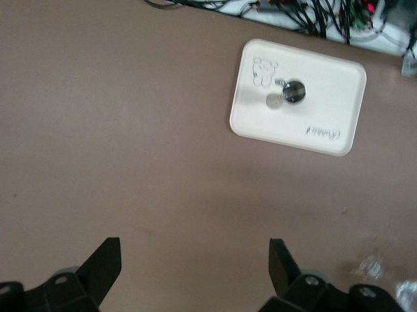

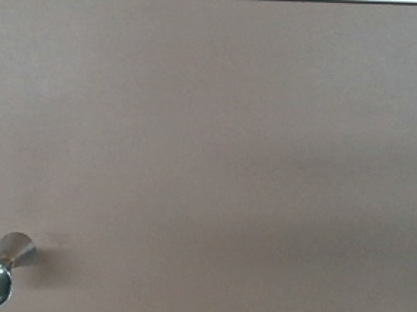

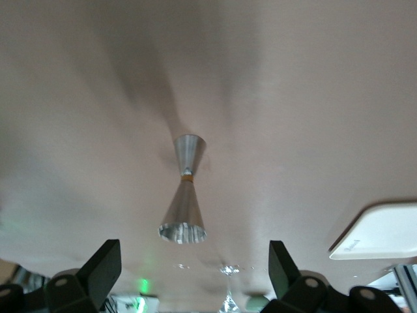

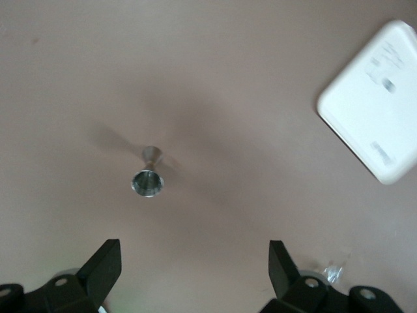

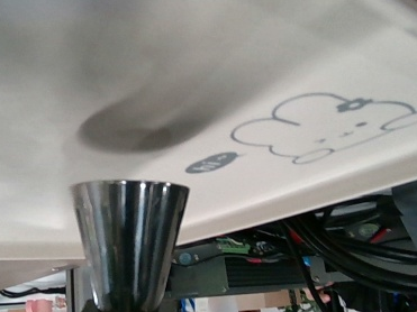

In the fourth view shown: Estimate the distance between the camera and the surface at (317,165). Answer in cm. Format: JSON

{"answer_cm": 57.1}

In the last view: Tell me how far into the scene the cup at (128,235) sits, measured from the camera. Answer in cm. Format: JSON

{"answer_cm": 12.7}

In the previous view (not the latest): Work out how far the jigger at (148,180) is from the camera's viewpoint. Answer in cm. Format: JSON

{"answer_cm": 39.8}

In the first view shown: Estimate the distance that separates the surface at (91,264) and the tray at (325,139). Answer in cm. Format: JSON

{"answer_cm": 60.4}

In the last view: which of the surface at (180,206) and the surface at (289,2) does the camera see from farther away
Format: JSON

{"answer": "surface at (180,206)"}

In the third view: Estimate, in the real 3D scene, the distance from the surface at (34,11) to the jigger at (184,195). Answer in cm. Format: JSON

{"answer_cm": 19.7}

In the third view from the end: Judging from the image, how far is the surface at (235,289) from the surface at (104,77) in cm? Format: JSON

{"answer_cm": 109.3}

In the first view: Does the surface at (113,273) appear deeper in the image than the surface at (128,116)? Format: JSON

{"answer": false}

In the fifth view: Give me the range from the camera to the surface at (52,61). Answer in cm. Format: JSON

{"answer_cm": 9.8}

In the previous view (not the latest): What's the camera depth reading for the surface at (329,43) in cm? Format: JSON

{"answer_cm": 46.8}

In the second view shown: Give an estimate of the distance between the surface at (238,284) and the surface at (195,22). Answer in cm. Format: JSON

{"answer_cm": 29.2}

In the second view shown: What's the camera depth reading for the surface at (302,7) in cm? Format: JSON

{"answer_cm": 60.4}

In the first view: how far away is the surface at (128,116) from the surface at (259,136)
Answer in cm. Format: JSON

{"answer_cm": 30.2}

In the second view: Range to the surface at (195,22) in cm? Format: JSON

{"answer_cm": 59.3}

